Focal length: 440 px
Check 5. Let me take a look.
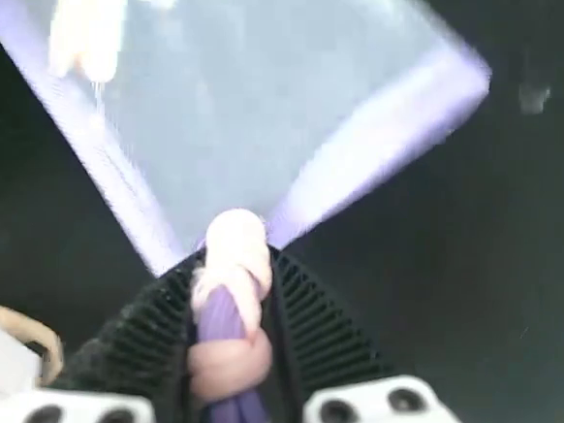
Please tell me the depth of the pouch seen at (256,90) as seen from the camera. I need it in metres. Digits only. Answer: 0.245
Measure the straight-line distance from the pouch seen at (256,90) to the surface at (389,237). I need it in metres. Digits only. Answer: 0.129
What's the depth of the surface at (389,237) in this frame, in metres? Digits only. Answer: 0.290
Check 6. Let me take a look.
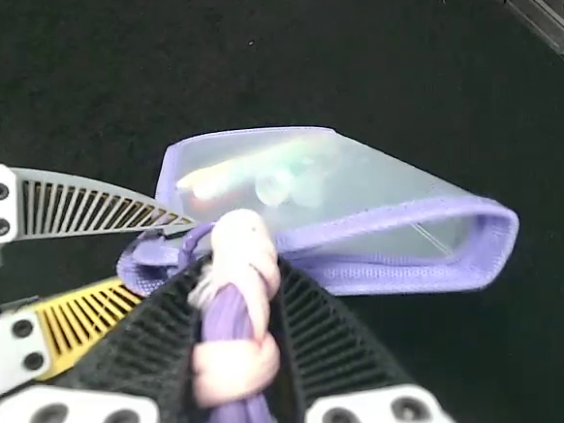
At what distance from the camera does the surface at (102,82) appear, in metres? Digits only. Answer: 0.308
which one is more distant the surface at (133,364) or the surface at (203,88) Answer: surface at (203,88)
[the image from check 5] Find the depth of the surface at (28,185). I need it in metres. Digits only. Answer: 0.235
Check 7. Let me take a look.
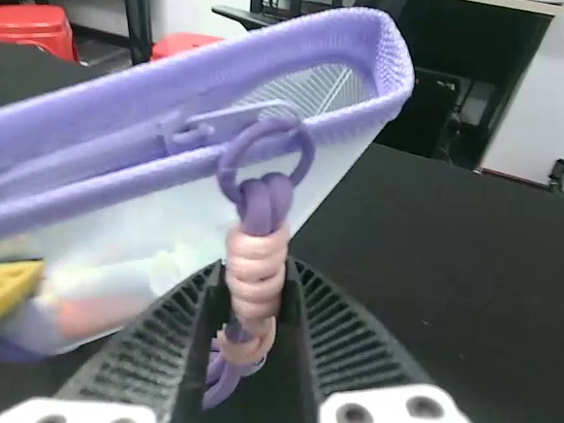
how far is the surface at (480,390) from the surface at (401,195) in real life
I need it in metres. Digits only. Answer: 0.163
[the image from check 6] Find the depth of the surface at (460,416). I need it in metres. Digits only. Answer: 0.305
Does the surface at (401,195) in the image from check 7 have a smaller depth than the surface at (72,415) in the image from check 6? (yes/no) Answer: No
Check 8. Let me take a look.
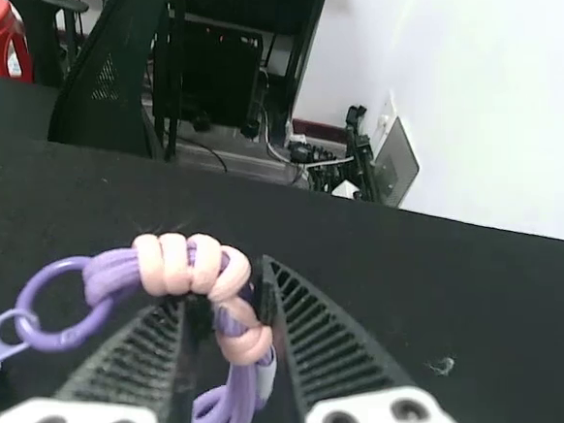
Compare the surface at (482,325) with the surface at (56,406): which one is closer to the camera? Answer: surface at (56,406)
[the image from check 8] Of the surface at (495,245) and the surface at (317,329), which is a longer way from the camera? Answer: surface at (495,245)
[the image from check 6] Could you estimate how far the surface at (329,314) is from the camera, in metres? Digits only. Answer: 0.107
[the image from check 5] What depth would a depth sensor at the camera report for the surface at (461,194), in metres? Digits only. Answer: 0.293
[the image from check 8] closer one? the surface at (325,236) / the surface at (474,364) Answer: surface at (474,364)
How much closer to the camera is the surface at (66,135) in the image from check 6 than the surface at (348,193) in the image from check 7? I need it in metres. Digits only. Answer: 0.054
